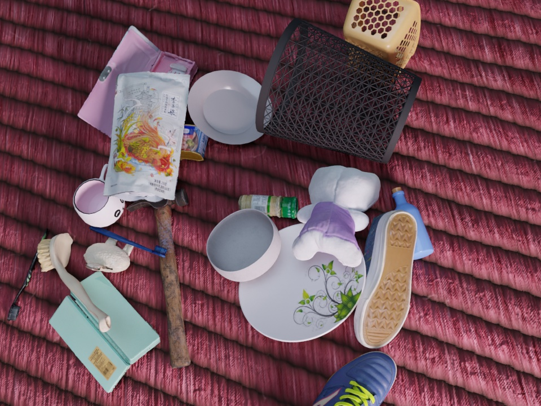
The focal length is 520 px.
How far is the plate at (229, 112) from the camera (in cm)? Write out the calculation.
Edge pixels: (187, 103), (257, 103)
Physical size across the line of sight ~ 14.2 cm
Size in the image = 257 - 187 = 70 px
Depth = focal length * physical size / size in the image = 520 * 14.2 / 70 = 105.5 cm
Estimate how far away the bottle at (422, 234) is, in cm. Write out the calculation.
Edge pixels: (399, 187), (424, 257)
Physical size across the line of sight ~ 13.3 cm
Size in the image = sqrt((424 - 399)**2 + (257 - 187)**2) = 74 px
Depth = focal length * physical size / size in the image = 520 * 13.3 / 74 = 93.5 cm
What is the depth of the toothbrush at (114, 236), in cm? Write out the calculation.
Edge pixels: (91, 226), (166, 253)
Physical size across the line of sight ~ 15.1 cm
Size in the image = sqrt((166 - 91)**2 + (253 - 226)**2) = 80 px
Depth = focal length * physical size / size in the image = 520 * 15.1 / 80 = 98.2 cm
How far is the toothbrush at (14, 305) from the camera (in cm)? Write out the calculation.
Edge pixels: (45, 230), (12, 320)
Physical size across the line of sight ~ 18.8 cm
Size in the image = sqrt((45 - 12)**2 + (320 - 230)**2) = 96 px
Depth = focal length * physical size / size in the image = 520 * 18.8 / 96 = 101.8 cm
